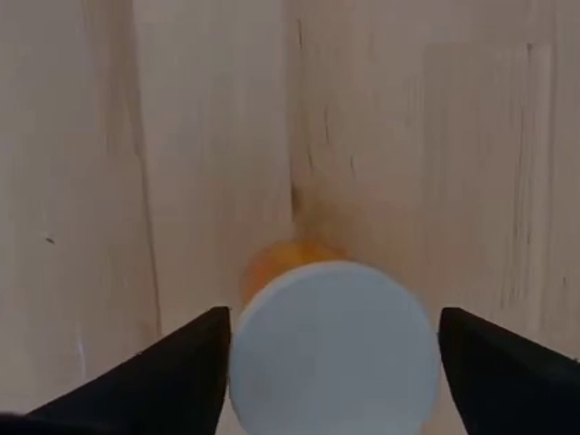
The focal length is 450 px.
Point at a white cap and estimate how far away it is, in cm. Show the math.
Location: (330, 363)
Opposite edges: (231, 367), (440, 367)
Size in pixels = 440 − 231 = 209 px
True size ≈ 4.4 cm
Depth = focal length × true size ÷ size in pixels = 450 × 4.4 ÷ 209 = 9.5 cm
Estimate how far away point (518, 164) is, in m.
0.163
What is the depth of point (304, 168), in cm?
15.2
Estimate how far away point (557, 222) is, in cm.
16.9
